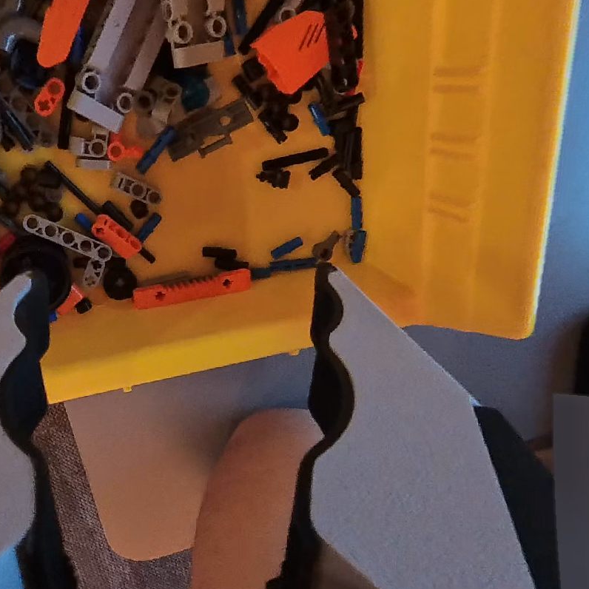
Say which is more distant from the camera: the spot at pixel (520, 501) or the orange toothed bar seen at (192, 288). the orange toothed bar seen at (192, 288)
So how much further back is the spot at pixel (72, 527) than the spot at pixel (490, 237), then? 883 millimeters
Tell me the distance from the camera to the spot at pixel (171, 55). 242 millimeters
How far away from the viewer does the spot at pixel (355, 89) sit? 285 millimeters
Based on this photo, what's the distance between the spot at pixel (355, 89) and the orange toothed bar seen at (192, 288)? 116 millimeters
